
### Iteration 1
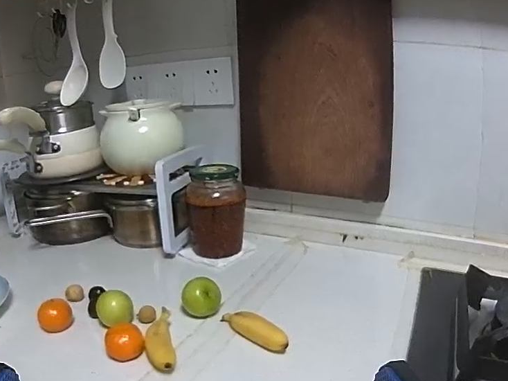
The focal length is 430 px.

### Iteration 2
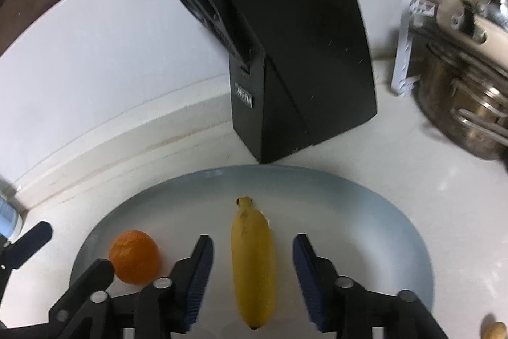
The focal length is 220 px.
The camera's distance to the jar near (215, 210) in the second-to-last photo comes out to 677 mm.
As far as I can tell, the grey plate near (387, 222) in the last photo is 151 mm from the camera.
